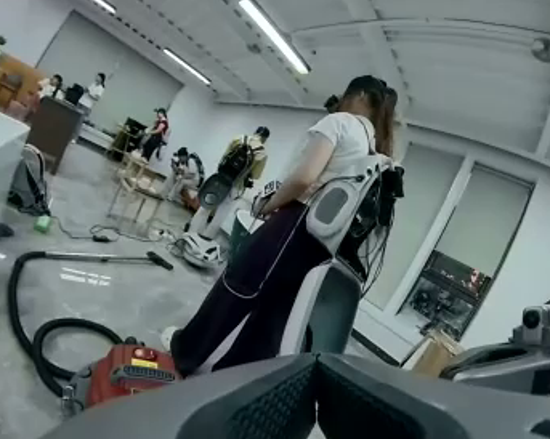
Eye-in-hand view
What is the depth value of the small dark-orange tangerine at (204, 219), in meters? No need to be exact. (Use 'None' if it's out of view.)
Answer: None
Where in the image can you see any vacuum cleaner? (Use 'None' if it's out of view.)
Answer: (127, 372)
